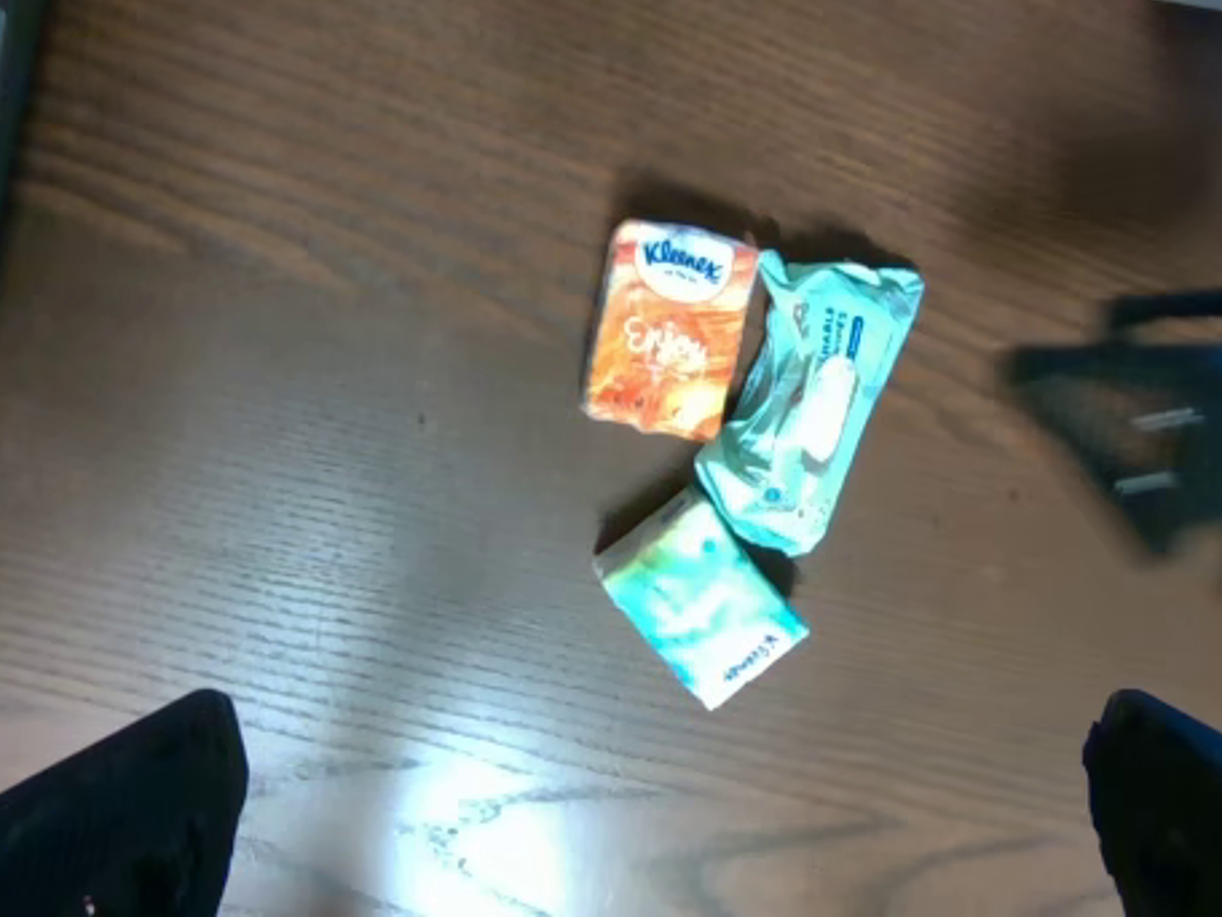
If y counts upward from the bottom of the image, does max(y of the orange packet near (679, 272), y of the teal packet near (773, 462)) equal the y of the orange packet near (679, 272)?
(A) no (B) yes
B

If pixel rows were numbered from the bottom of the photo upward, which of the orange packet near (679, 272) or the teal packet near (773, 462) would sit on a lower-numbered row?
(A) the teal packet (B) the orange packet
A

